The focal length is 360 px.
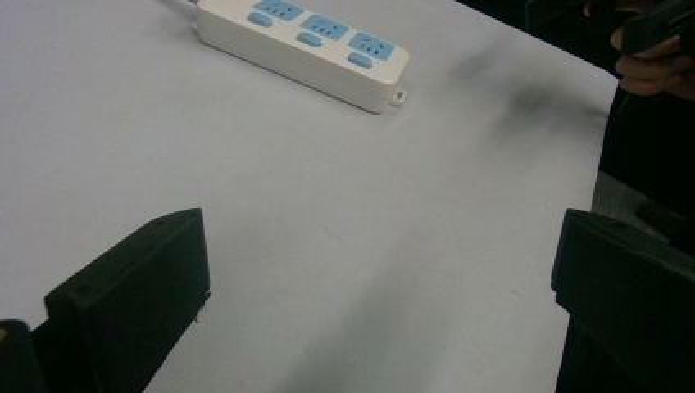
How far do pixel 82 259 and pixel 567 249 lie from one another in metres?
0.185

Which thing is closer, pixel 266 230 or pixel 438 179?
pixel 266 230

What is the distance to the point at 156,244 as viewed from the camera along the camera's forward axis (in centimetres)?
7.0

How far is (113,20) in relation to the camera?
0.279 metres

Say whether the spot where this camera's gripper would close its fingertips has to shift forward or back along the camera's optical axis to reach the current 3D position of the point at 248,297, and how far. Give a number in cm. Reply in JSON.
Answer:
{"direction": "forward", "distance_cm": 5.0}

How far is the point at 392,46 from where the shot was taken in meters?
0.300

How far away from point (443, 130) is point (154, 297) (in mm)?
260

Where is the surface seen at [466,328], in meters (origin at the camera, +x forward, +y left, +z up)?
(0.179, -0.060, -0.067)

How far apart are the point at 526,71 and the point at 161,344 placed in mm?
453

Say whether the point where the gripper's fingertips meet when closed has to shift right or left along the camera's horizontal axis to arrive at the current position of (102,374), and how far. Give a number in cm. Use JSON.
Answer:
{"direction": "left", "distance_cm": 4.9}

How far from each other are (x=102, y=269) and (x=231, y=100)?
0.208 metres

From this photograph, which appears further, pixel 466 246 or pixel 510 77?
pixel 510 77

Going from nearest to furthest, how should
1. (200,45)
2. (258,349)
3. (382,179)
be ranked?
(258,349)
(382,179)
(200,45)

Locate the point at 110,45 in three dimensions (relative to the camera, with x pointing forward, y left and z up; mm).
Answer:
(259, 174, 112)

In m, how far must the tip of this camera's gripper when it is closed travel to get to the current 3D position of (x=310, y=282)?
0.076

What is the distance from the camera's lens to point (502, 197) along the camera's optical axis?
0.829 ft

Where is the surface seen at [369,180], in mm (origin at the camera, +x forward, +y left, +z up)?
(231, -14, 10)

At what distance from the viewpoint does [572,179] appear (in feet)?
0.950

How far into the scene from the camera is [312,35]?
27.3 centimetres

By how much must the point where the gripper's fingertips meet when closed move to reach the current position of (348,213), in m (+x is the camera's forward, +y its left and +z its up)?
(0.096, 0.009, -0.002)

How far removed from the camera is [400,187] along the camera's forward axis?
0.234 metres

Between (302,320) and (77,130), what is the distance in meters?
0.168

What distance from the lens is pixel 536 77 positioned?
40.4 centimetres

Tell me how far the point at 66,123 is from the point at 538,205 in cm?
30.9

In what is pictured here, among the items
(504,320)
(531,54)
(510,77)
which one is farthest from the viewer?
(531,54)

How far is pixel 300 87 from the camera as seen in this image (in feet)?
0.916

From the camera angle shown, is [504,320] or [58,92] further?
[58,92]
